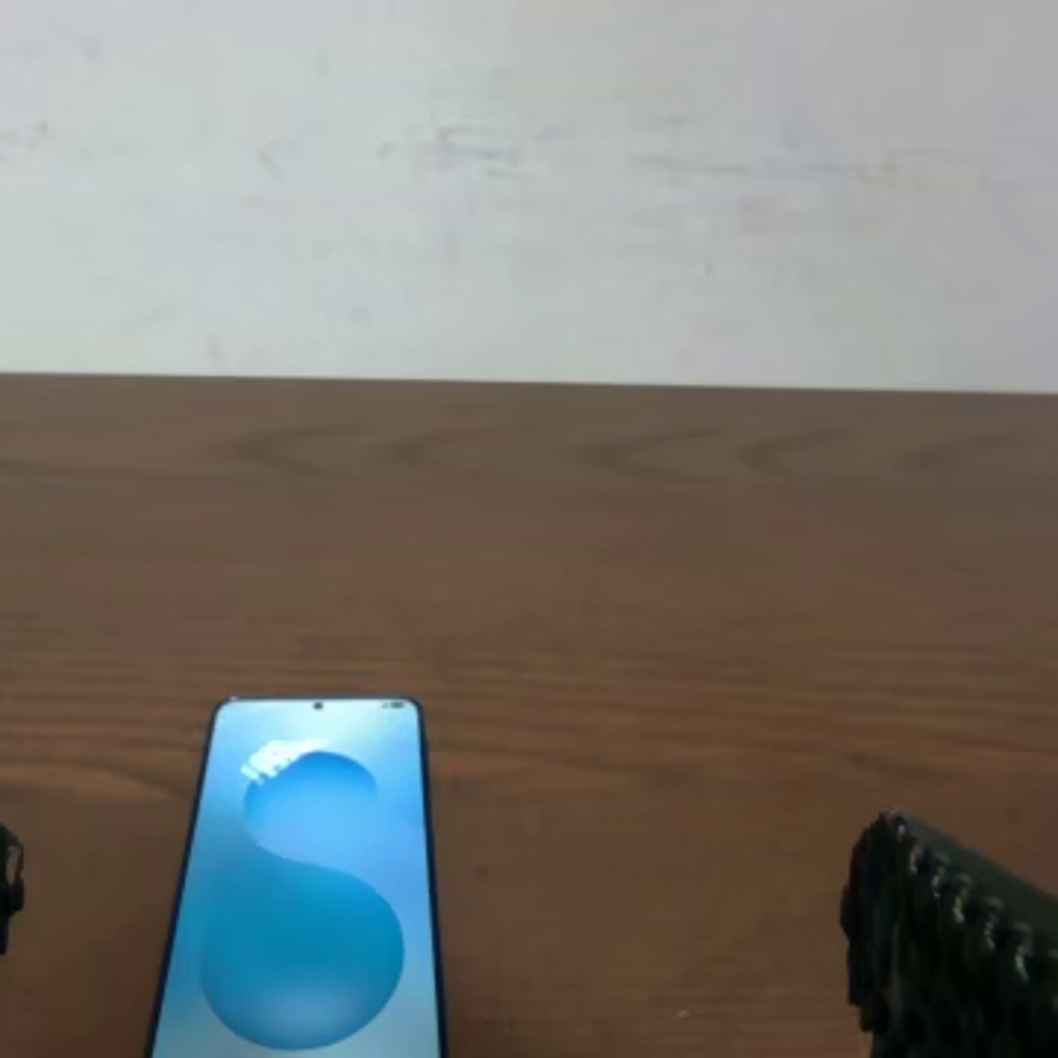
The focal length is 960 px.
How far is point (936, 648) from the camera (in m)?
0.407
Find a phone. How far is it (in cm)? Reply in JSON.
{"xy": [301, 971], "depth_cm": 25.5}
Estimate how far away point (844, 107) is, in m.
0.558
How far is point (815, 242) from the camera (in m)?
0.599
